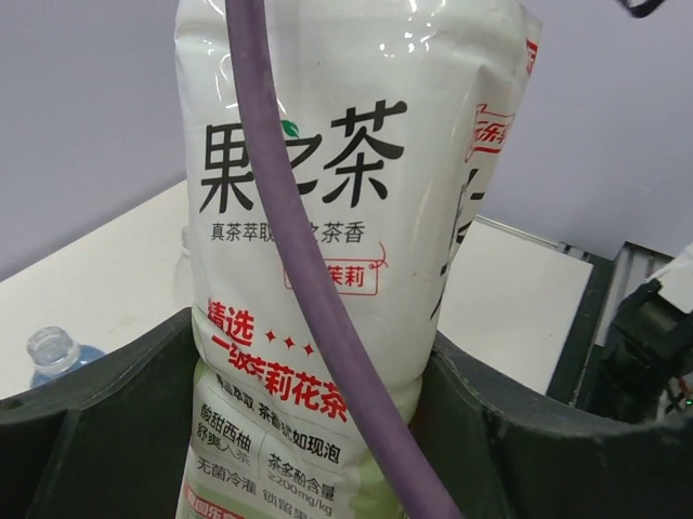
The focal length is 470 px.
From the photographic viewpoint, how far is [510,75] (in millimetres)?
86

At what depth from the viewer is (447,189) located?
8.5 cm

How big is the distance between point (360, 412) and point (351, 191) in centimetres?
3.9

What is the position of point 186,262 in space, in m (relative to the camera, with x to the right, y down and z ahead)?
(-0.244, 0.004, 0.701)

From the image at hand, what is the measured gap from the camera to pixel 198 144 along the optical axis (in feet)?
0.327

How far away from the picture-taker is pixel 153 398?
0.325 feet

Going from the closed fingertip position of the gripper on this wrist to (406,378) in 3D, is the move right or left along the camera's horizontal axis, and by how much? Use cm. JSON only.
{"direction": "right", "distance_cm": 2.6}

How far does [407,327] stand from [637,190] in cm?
80.3

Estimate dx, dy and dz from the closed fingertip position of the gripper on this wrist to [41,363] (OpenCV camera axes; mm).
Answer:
(-202, 55, 167)

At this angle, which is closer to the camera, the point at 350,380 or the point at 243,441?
the point at 350,380

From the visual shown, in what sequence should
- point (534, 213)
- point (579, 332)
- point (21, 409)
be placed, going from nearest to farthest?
point (21, 409) < point (579, 332) < point (534, 213)

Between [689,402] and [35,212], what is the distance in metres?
0.900

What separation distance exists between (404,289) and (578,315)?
676mm

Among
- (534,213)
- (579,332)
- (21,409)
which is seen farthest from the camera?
(534,213)

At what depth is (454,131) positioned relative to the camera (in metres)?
0.082

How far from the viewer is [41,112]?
610 mm

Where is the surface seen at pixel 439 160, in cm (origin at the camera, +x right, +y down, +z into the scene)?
(1.6, -1.7, 8.3)

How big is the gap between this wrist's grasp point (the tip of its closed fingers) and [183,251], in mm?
611

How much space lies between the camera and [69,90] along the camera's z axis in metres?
0.631

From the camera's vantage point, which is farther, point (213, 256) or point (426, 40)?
point (213, 256)

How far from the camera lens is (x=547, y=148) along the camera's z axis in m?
0.789

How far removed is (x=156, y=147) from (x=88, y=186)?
0.142 m

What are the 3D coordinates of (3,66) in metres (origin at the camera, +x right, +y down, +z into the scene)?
(-0.422, -0.238, 0.549)

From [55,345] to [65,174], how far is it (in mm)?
453

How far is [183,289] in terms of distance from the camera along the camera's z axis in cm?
65.7

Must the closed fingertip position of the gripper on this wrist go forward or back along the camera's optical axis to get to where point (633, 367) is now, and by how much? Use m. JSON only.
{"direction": "forward", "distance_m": 0.386}
